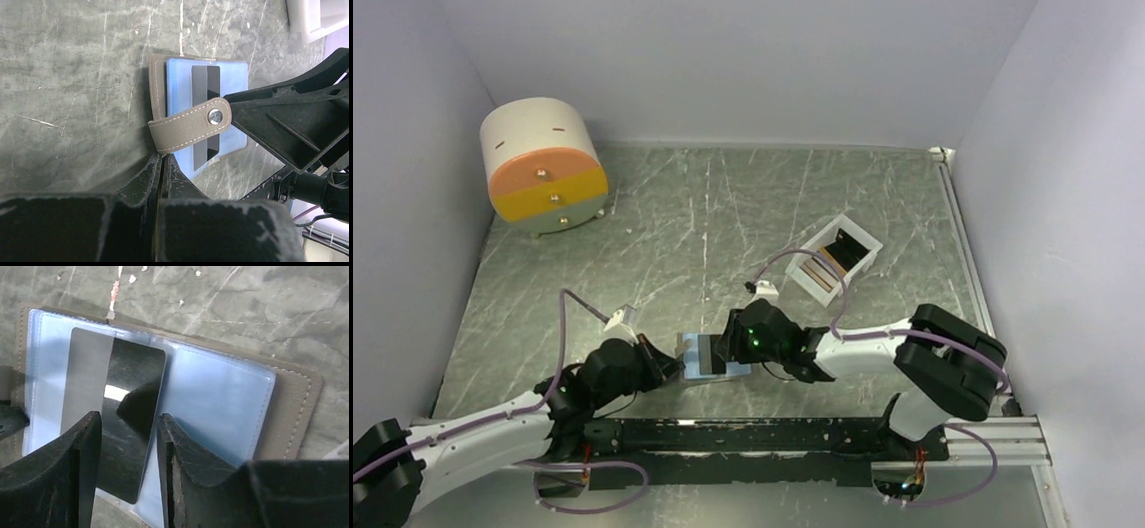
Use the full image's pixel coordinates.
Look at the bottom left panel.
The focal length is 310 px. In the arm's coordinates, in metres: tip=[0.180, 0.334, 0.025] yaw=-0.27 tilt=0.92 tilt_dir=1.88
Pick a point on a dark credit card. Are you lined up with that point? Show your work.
Dark credit card: pixel (115, 391)
Going straight down, the gripper lands at: (140, 414)
Offset right in the image ≈ -0.014 m
Offset up in the image ≈ 0.010 m
Image right, in the arm's axes = (cos(yaw), sin(yaw)) = (cos(-0.27), sin(-0.27)) = (0.964, -0.267)
Image up, in the arm's axes = (-sin(yaw), cos(yaw)) = (0.267, 0.964)
Move = offset right · image right + offset up · image up = -0.014 · (0.964, -0.267) + 0.010 · (0.267, 0.964) = (-0.011, 0.013) m
Goal = tip + move = (0.180, 0.334) + (-0.011, 0.013) = (0.169, 0.347) m
Distance to move = √((-0.011)² + 0.013²) = 0.017 m
Lined up (within 0.02 m)? 0.017 < 0.02, so yes
